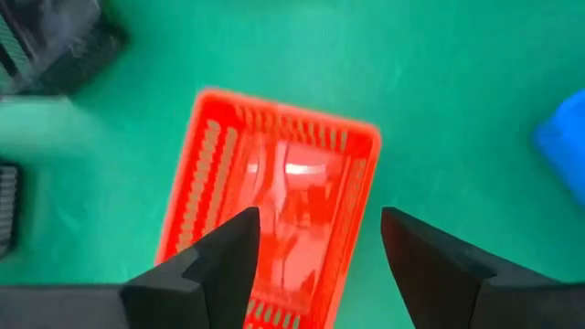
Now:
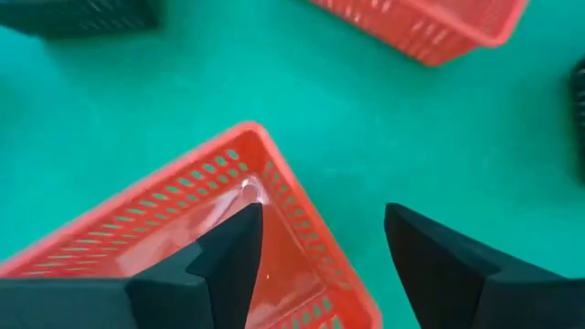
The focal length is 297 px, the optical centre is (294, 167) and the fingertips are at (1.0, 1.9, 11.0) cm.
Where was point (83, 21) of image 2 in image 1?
[81, 67]
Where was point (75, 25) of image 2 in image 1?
[78, 75]
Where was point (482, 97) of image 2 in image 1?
out of view
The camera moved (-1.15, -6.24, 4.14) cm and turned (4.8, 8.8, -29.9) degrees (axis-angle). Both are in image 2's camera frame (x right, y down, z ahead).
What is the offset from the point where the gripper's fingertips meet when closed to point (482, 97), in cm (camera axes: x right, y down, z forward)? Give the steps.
In image 1: out of view, so can't triangulate
Estimated depth ≈ 21.2 cm
Right of the camera = (x - centre x) * depth / focal length = (482 - 294) * 21.2 / 297 = 13.4 cm
Down from the camera = (y - centre y) * depth / focal length = (97 - 167) * 21.2 / 297 = -5.0 cm
Offset = (right, down, depth) - fingertips = (13.4, -5.0, 21.2) - (1.0, 1.9, 11.0) = (12.4, -6.9, 10.2) cm
Is that point where the fingertips would close? no
